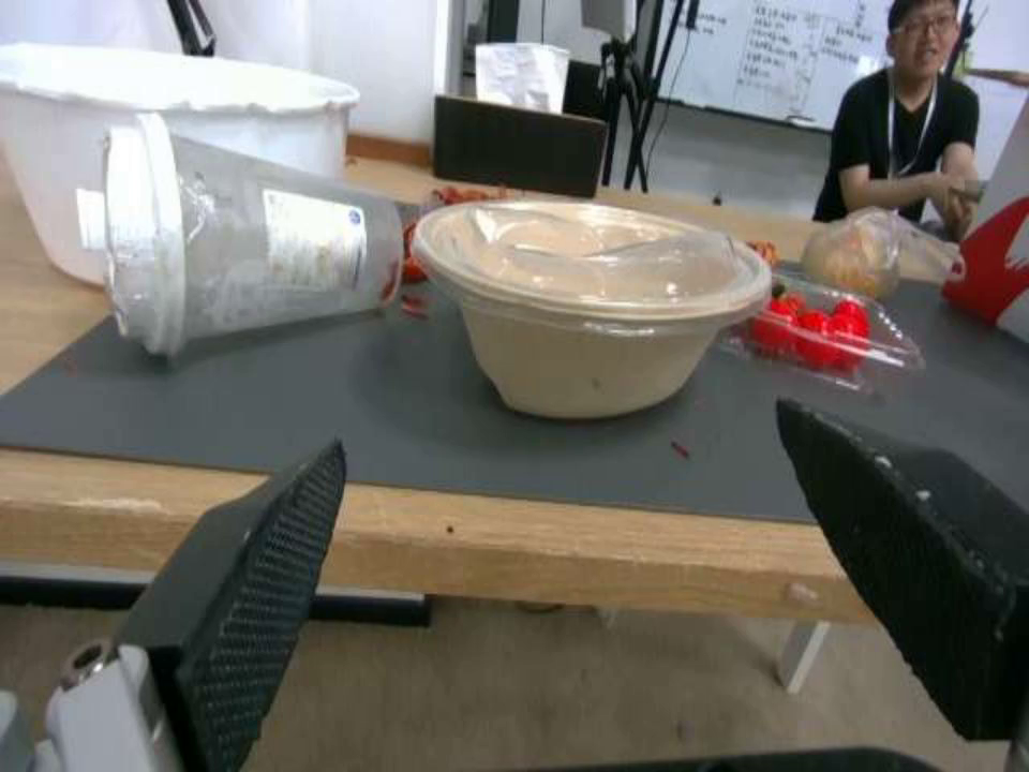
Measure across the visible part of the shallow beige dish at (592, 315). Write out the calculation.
Real size ≈ 13.0 cm
Edges: (592, 205), (592, 417)
Size in pixels = 417 - 205 = 212 px
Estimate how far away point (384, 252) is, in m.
0.33
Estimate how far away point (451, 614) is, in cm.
118.3
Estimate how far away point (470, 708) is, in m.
1.03
